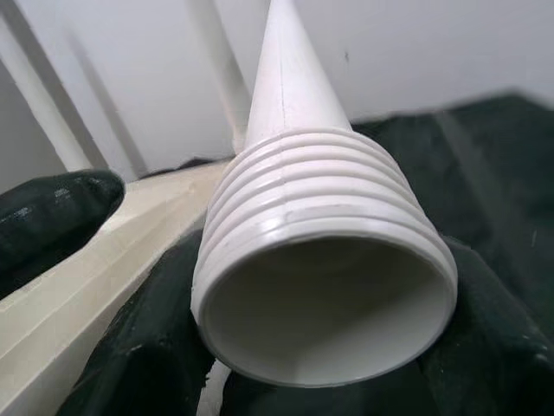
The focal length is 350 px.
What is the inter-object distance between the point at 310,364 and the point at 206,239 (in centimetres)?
3.2

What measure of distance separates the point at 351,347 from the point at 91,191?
106 millimetres

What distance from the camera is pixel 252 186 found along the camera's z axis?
62 mm

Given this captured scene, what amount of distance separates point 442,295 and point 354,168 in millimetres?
28

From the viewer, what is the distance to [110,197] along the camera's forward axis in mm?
131

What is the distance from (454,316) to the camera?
0.063m

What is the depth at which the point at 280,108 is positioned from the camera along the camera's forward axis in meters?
0.090

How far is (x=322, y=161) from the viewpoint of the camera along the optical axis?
62mm

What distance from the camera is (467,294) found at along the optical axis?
6.1 cm

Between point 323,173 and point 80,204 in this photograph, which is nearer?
point 323,173

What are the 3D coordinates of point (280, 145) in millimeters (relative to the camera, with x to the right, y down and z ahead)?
(1, -11, 66)

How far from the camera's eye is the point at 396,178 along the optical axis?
6.8 cm

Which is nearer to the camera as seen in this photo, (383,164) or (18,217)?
(383,164)

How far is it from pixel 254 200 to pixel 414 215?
2.8cm

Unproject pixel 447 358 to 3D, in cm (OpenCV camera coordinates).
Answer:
(3.1, 2.8, 6.4)

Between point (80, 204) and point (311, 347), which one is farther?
point (80, 204)

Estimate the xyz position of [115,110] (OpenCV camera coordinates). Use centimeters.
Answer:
(-31.1, -17.9, 66.8)

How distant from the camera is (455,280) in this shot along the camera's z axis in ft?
0.198

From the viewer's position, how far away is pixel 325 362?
0.069 meters
